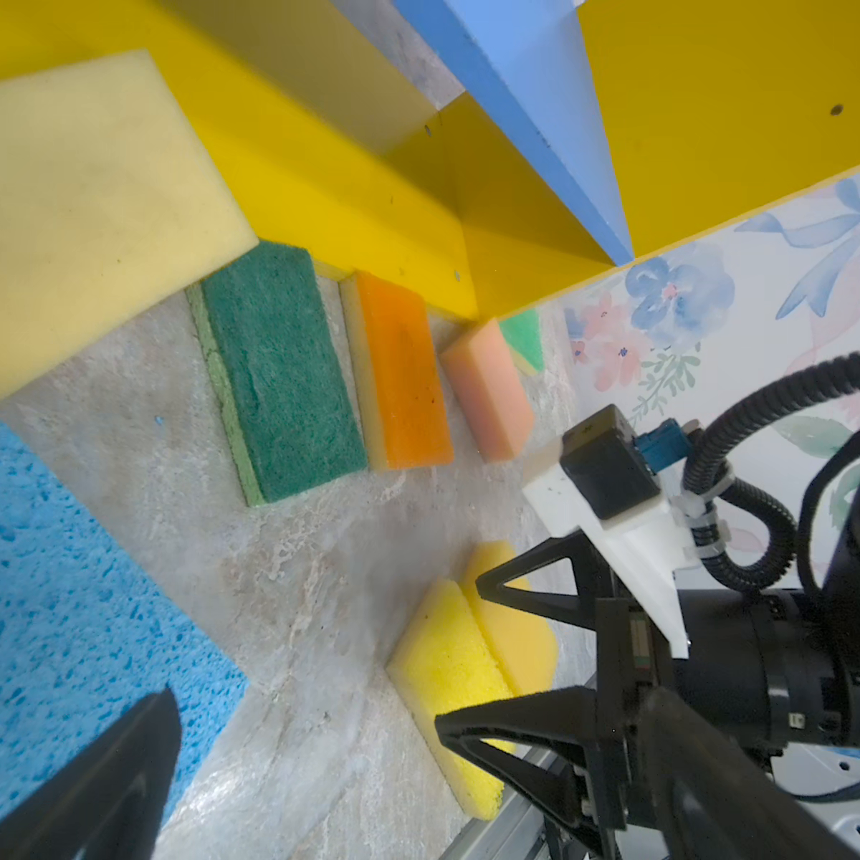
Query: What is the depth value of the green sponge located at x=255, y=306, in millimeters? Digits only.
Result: 224
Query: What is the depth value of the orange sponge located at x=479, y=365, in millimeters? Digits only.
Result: 383
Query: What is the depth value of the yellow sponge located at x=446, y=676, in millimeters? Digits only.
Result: 281
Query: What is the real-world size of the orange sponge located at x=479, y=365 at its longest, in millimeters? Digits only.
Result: 105
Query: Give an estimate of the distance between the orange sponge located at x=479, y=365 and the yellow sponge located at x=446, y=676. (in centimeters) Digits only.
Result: 21.3
